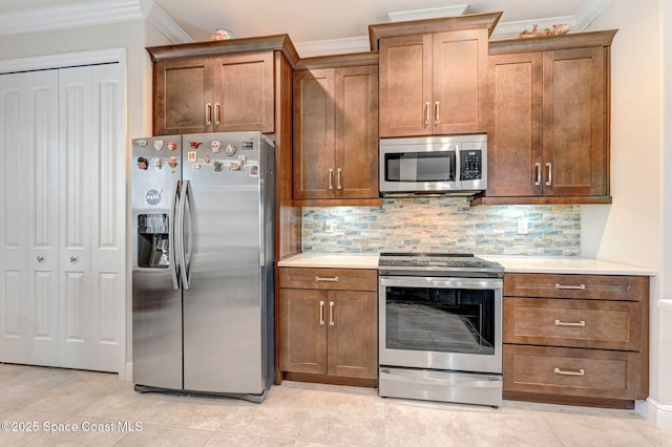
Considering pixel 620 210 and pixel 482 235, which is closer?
pixel 620 210

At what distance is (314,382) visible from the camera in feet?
8.00

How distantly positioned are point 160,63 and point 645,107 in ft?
11.5

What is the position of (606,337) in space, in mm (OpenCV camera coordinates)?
(1733, 730, 2025)

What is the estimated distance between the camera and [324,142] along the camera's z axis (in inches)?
104

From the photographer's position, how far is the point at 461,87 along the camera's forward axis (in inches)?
93.4

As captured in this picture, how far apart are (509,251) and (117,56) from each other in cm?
363

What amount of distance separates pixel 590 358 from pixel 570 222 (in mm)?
1139

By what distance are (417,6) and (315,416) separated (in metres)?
3.07

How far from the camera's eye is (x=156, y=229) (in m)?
2.26

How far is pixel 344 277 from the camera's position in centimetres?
232

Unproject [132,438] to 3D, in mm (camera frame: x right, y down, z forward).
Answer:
(-1163, 1229, 1810)

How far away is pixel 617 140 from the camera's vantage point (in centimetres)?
227

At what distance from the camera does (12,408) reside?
6.89 feet

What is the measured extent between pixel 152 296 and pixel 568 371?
113 inches

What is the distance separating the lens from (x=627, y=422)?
6.34 ft

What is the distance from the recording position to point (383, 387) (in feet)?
7.29

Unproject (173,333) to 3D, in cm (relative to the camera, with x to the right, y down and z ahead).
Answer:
(-114, 77, 223)

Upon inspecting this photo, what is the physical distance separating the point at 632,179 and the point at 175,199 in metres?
3.09

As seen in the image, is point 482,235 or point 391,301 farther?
point 482,235
